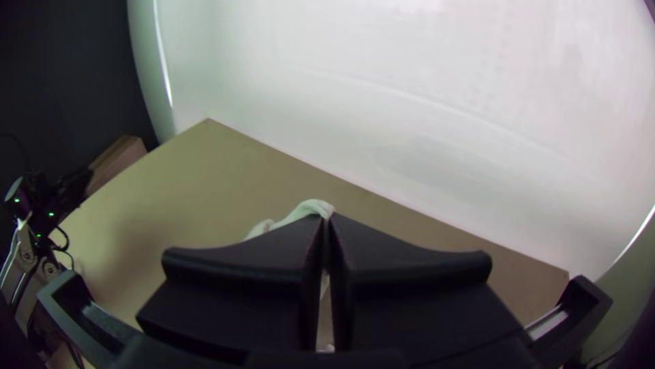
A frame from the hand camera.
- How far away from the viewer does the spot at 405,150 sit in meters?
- 0.455m
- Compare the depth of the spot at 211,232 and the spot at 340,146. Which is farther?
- the spot at 340,146
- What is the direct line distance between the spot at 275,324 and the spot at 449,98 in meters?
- 0.416m
